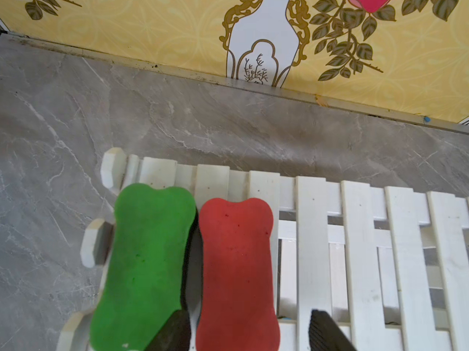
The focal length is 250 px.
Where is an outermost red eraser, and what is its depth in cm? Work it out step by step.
Location: (238, 333)
Edge pixels: (203, 283), (272, 283)
Apparent size = 272 - 203 = 69 px
Physical size ≈ 3.3 cm
Distance = focal length * physical size / apparent size = 250 * 3.3 / 69 = 12.0 cm
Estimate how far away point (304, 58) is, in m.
0.469
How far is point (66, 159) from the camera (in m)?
0.418
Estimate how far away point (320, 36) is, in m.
0.426
